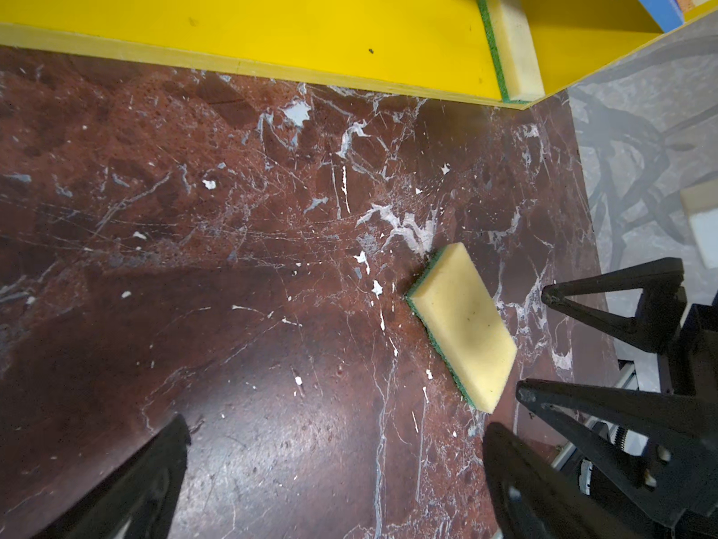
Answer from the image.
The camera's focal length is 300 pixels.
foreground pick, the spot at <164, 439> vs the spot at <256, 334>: The spot at <164, 439>
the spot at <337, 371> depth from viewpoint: 8in
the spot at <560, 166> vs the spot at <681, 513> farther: The spot at <560, 166>
